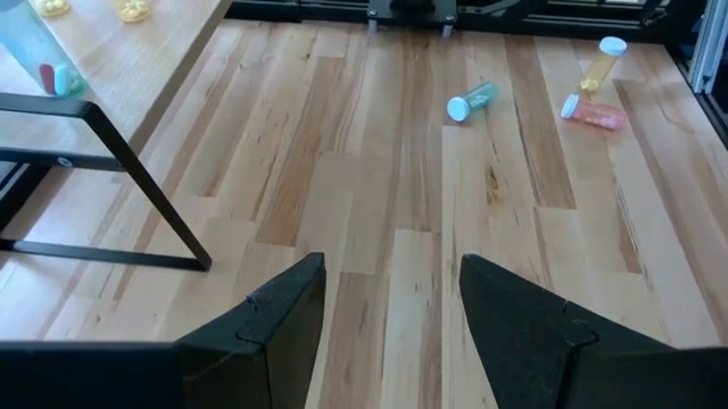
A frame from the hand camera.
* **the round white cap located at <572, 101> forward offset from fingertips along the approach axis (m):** 0.331
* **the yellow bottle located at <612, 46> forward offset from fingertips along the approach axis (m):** 0.344
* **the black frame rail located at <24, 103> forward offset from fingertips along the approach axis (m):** 0.082
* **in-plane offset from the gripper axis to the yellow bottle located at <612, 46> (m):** right: 0.260, then up: 0.086
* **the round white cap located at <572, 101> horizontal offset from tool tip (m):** right: 0.220
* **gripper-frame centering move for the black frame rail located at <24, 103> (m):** left: 0.172, then up: 0.042
